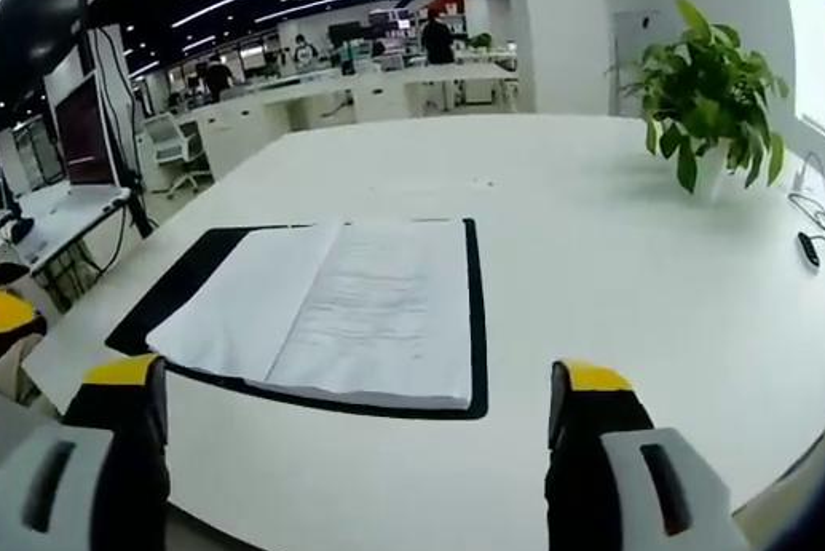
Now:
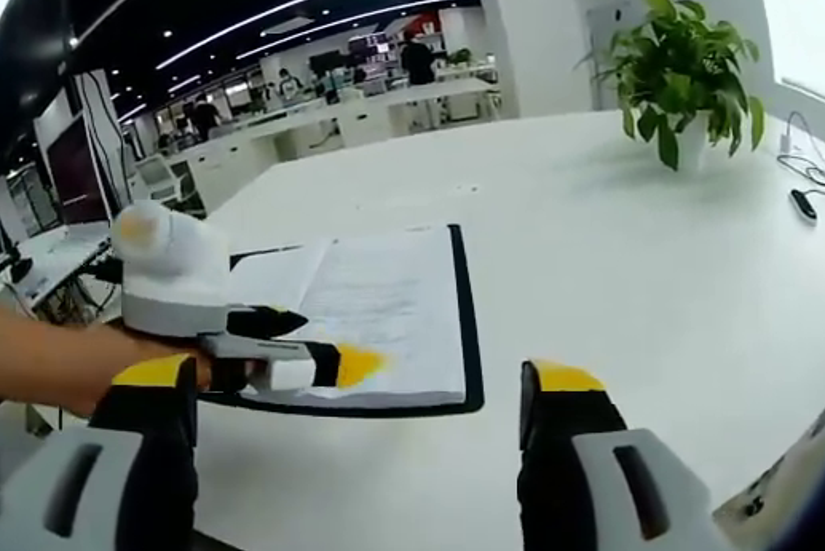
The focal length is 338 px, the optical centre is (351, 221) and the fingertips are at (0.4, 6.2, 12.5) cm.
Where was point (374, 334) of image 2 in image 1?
[383, 329]
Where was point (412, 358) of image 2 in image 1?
[420, 358]
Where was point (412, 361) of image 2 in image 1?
[420, 362]
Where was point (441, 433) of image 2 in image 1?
[444, 437]
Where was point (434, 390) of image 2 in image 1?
[440, 394]
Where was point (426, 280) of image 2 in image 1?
[439, 276]
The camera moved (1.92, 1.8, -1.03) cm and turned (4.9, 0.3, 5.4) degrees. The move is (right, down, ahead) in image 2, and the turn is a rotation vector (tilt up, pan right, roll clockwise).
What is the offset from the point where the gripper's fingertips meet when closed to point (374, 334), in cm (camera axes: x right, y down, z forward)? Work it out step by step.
Match in image 1: (383, 329)
Lens distortion: small
With the camera's turn undone = (383, 329) rotated by (-4.9, -0.3, -5.4) degrees = (394, 358)
Parallax in y = 358 - 334 = 24 px
Pixels from centre = 358 - 221 = 137 px
Depth = (focal length * move down - pixels from centre * move ahead) / parallax = (338 * 1.8 - 137 * (-1.03)) / 24 = (608.4 - (-141.11)) / 24 = 749.51 / 24 = 31.2 cm
Right of the camera: about 2.2 cm
Down from the camera: about 10.9 cm
Offset = (right, down, depth) - fingertips = (2.2, 10.9, 31.2) - (0.4, 6.2, 12.5) = (1.8, 4.7, 18.7) cm
Would the fingertips close on that exact spot? no
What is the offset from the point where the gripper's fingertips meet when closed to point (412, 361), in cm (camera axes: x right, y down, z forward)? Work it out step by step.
Match in image 1: (420, 362)
Lens distortion: small
With the camera's turn undone = (420, 362) rotated by (-4.9, -0.3, -5.4) degrees = (436, 390)
Parallax in y = 390 - 361 = 29 px
Pixels from centre = 390 - 221 = 169 px
Depth = (focal length * move down - pixels from centre * move ahead) / parallax = (338 * 1.8 - 169 * (-1.03)) / 29 = (608.4 - (-174.07)) / 29 = 782.47 / 29 = 27.0 cm
Right of the camera: about 5.2 cm
Down from the camera: about 12.1 cm
Offset = (right, down, depth) - fingertips = (5.2, 12.1, 27.0) - (0.4, 6.2, 12.5) = (4.8, 5.9, 14.5) cm
Would the fingertips close on that exact spot? no
